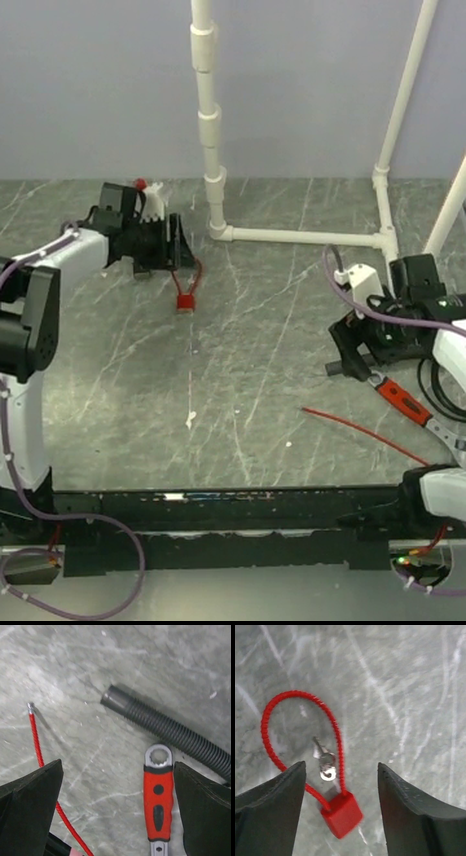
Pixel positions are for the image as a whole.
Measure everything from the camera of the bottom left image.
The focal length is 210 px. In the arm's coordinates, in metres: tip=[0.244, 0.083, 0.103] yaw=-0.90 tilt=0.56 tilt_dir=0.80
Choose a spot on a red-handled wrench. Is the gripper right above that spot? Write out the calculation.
Red-handled wrench: at (158, 798)
Spot straight below the gripper: (127, 730)
Offset right in the image ≈ 0.038 m
Offset up in the image ≈ -0.080 m
Image right, in the arm's axes = (cos(yaw), sin(yaw)) = (cos(-0.90), sin(-0.90)) = (0.622, -0.783)
Image up, in the arm's axes = (-sin(yaw), cos(yaw)) = (0.783, 0.622)
Move = offset right × image right + offset up × image up = 0.038 × (0.622, -0.783) + (-0.080) × (0.783, 0.622) = (-0.039, -0.080) m
Goal = tip + move = (0.244, 0.083) + (-0.039, -0.080) = (0.205, 0.003) m
Length of the move = √((-0.039)² + (-0.080)²) = 0.089 m
Lined up (within 0.02 m)? 0.089 ≥ 0.02, so no
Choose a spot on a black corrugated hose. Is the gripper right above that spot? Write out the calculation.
Black corrugated hose: at (177, 738)
Spot straight below the gripper: (127, 730)
Offset right in the image ≈ 0.052 m
Offset up in the image ≈ 0.000 m
Image right, in the arm's axes = (cos(yaw), sin(yaw)) = (cos(-0.90), sin(-0.90)) = (0.622, -0.783)
Image up, in the arm's axes = (-sin(yaw), cos(yaw)) = (0.783, 0.622)
Move = offset right × image right + offset up × image up = 0.052 × (0.622, -0.783) + 0.000 × (0.783, 0.622) = (0.032, -0.041) m
Goal = tip + move = (0.244, 0.083) + (0.032, -0.041) = (0.276, 0.042) m
Length of the move = √(0.032² + (-0.041)²) = 0.052 m
Lined up (within 0.02 m)? 0.052 ≥ 0.02, so no
